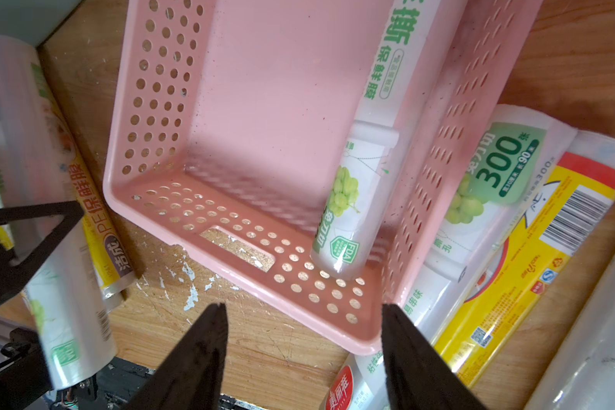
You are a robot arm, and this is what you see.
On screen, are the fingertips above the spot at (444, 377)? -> Yes.
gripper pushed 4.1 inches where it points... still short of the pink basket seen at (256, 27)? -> Yes.
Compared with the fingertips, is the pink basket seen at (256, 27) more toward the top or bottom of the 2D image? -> The pink basket seen at (256, 27) is closer to the top edge than the fingertips.
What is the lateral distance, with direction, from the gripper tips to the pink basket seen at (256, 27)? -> 54 millimetres left, approximately.
